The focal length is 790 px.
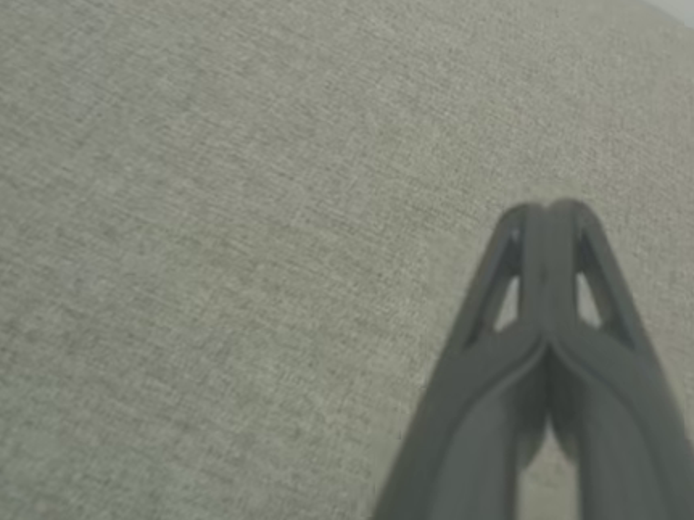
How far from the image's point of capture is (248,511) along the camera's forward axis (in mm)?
192

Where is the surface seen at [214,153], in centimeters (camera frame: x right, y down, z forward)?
(-3.6, -3.1, 24.3)

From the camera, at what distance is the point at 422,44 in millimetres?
307

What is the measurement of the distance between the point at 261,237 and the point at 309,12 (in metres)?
0.108

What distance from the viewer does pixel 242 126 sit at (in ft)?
0.830

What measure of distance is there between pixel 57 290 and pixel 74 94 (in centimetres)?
6.4

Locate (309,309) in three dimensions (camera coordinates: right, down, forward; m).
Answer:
(-0.009, 0.013, 0.221)

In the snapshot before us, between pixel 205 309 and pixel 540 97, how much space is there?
6.49 inches

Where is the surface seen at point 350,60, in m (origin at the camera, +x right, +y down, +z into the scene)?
(0.001, -0.072, 0.287)

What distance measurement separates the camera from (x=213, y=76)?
26.2 centimetres

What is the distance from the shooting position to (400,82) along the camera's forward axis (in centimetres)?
28.8

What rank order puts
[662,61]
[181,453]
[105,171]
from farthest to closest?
[662,61]
[105,171]
[181,453]

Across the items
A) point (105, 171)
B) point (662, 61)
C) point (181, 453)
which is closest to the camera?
point (181, 453)

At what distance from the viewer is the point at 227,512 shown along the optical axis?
19.1cm

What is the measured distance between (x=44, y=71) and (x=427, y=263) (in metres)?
0.120

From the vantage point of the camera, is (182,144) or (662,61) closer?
(182,144)

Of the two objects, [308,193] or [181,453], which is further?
[308,193]

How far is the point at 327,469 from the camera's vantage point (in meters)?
0.200

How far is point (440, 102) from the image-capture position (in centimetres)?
28.8

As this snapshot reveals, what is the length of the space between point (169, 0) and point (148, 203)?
88 millimetres

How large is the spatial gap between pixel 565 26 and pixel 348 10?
117mm

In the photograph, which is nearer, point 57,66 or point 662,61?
point 57,66

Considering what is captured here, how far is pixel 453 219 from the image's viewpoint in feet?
0.832
